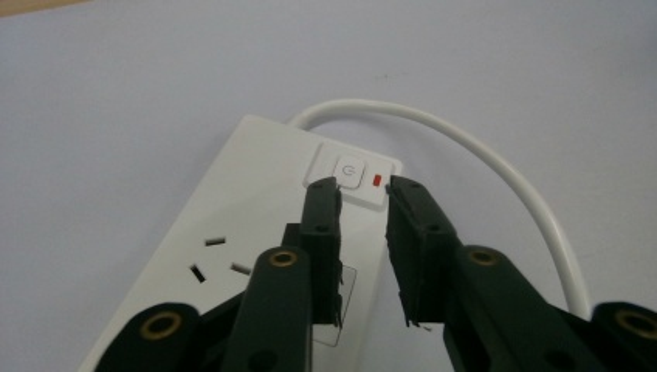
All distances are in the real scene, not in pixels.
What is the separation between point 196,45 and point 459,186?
200 millimetres

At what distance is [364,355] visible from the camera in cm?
13.9

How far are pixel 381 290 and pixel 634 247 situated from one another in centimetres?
14.4

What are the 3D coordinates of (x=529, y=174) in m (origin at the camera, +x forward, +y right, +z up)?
(0.202, 0.121, 0.007)

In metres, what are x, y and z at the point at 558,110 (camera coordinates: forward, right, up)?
(0.236, 0.162, 0.053)

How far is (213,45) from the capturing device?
9.34 inches

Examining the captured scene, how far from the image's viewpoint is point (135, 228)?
15.8cm

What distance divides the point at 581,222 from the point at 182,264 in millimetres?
206

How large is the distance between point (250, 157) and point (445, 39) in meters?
0.202

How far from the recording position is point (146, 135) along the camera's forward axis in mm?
189

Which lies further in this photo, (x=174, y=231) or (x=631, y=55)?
(x=631, y=55)

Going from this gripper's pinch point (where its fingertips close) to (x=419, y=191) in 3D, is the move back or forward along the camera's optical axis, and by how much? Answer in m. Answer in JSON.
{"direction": "back", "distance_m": 0.020}

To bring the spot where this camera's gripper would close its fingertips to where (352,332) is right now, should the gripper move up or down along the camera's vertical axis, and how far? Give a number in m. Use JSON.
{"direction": "down", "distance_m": 0.044}

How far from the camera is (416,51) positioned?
0.843 feet

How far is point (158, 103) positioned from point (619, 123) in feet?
1.014

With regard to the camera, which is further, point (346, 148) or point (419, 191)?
point (346, 148)

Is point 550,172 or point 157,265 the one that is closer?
point 157,265

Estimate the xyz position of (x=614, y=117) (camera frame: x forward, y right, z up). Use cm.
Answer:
(23.9, 20.4, 5.0)

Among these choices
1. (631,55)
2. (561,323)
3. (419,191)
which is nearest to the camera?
(561,323)

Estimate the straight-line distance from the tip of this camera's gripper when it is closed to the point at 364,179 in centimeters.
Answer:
4.4

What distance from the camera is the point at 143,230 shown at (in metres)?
0.158

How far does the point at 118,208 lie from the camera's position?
0.535ft

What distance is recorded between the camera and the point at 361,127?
0.208 metres

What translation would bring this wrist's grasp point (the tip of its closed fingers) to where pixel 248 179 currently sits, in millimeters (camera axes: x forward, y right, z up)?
(38, -46, 11)

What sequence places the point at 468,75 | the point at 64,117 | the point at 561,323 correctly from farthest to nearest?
the point at 468,75
the point at 64,117
the point at 561,323

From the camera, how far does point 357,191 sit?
151 mm

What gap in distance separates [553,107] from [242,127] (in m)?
0.217
